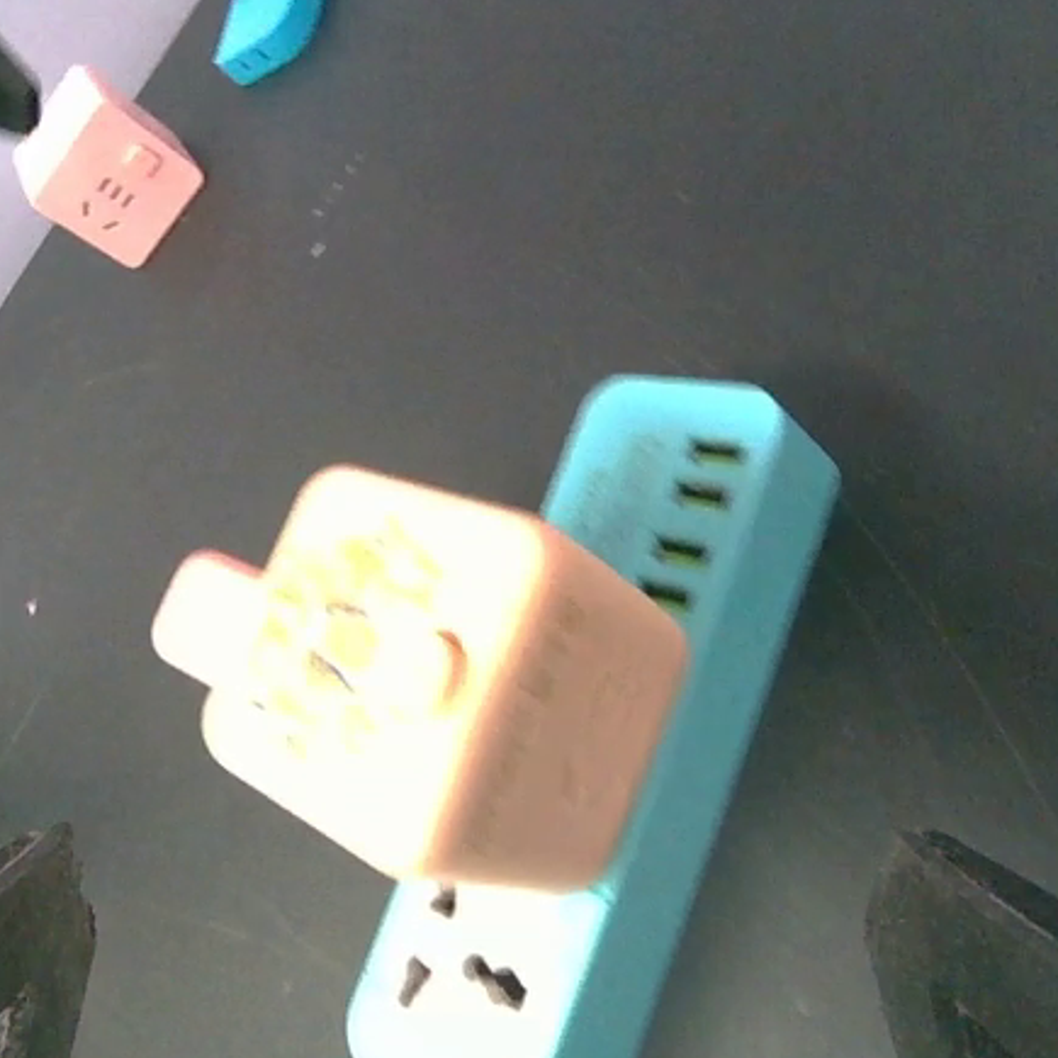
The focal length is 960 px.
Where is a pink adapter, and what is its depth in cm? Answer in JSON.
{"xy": [443, 684], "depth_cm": 13.5}
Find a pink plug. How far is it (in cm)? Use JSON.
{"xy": [98, 166], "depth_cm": 42.8}
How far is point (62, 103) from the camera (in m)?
0.439
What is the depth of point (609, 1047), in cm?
17.8
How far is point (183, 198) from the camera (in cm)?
45.3
